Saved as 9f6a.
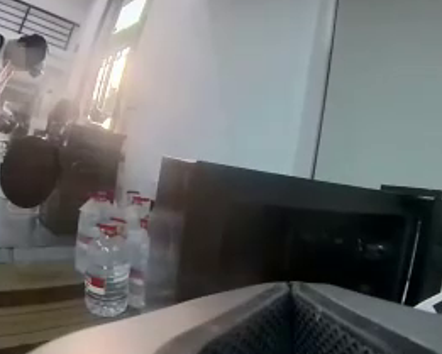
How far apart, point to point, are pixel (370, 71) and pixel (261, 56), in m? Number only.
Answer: 0.79
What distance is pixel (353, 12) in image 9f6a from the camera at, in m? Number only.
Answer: 1.49
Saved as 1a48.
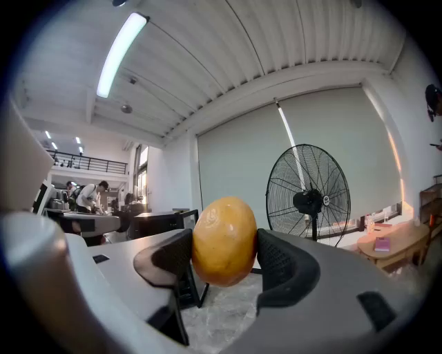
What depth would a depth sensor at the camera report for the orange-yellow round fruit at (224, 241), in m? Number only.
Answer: 0.06
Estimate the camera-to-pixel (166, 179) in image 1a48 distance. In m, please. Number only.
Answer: 2.67
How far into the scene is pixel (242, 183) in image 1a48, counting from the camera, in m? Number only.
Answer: 1.79
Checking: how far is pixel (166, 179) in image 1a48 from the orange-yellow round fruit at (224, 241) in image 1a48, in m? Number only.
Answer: 3.03
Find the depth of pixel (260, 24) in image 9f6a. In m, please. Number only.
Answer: 1.80
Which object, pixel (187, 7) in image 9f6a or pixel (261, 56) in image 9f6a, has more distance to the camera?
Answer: pixel (187, 7) in image 9f6a
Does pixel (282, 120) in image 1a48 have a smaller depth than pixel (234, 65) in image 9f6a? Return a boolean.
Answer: true
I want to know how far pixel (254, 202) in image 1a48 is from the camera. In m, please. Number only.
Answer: 1.67
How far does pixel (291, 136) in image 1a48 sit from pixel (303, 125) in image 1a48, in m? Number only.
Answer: 0.29
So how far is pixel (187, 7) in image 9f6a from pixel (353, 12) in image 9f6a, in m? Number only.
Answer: 1.82
